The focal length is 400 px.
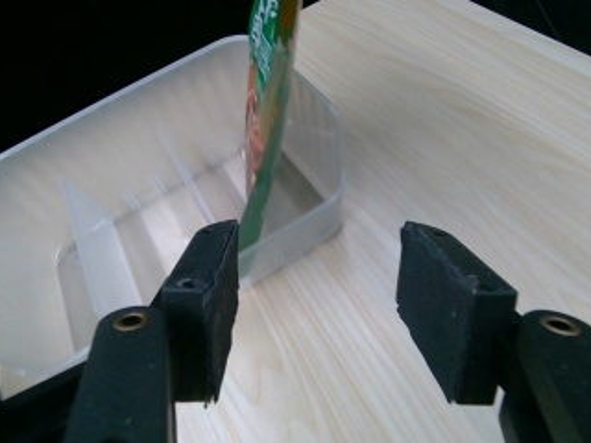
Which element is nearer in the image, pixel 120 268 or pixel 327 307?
pixel 327 307

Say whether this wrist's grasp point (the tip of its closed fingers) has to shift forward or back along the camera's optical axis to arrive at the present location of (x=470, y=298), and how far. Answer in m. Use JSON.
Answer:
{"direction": "back", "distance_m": 0.040}

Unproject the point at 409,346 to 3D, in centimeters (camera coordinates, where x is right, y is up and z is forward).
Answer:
(6.6, -7.3, 23.8)

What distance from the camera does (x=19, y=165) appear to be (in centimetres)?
26.8

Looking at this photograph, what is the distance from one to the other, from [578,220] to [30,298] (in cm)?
37.3

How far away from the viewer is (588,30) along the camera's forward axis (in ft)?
3.556

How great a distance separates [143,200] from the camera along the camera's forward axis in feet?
1.098

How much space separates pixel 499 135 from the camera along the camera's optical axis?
0.313 metres

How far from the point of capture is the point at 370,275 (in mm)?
267

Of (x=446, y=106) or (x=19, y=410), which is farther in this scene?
(x=446, y=106)

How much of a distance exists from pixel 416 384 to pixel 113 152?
0.260 metres

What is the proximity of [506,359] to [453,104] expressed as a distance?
0.310 metres

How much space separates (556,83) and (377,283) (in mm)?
230

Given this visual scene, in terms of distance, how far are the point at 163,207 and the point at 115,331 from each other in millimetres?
281

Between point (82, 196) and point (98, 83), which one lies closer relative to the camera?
point (82, 196)

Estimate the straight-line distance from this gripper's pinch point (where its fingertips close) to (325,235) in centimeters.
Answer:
16.7

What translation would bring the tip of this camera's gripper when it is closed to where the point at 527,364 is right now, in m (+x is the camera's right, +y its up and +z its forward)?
(0.032, -0.016, -0.049)

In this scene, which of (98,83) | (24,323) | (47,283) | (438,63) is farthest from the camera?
(98,83)

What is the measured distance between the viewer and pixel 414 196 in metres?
0.296

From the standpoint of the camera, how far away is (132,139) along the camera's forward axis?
0.979 ft

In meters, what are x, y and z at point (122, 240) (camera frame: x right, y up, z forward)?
(-0.141, -0.016, 0.321)

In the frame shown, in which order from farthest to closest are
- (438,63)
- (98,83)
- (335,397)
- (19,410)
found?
(98,83), (438,63), (335,397), (19,410)

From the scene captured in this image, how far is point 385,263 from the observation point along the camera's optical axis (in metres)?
0.271

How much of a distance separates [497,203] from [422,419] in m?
0.152

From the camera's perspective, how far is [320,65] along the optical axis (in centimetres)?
40.3

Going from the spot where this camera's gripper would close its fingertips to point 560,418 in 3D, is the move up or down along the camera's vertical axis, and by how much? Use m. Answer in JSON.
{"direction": "down", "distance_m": 0.019}

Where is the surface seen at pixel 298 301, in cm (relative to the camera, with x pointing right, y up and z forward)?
(0.2, -5.3, 26.6)
